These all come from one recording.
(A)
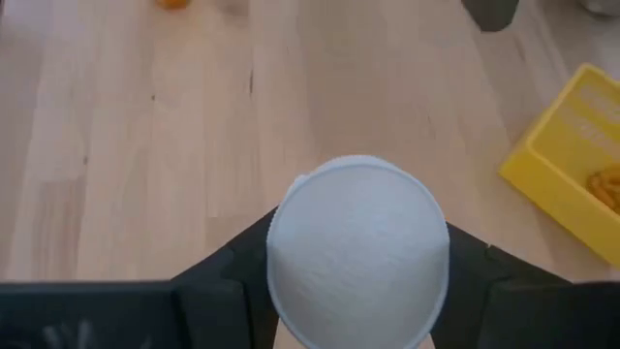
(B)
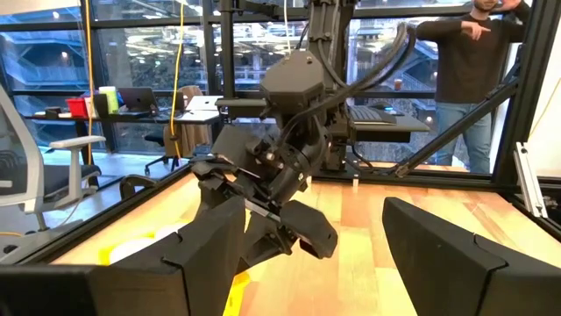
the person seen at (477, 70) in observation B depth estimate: 1698mm
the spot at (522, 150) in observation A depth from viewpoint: 239mm
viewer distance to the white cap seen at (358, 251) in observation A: 64mm
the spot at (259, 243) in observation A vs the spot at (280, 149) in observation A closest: the spot at (259, 243) in observation A
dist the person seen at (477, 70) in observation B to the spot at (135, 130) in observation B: 3401mm
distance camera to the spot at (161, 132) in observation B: 3171mm
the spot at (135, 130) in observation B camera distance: 3389mm
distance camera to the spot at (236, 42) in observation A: 304mm
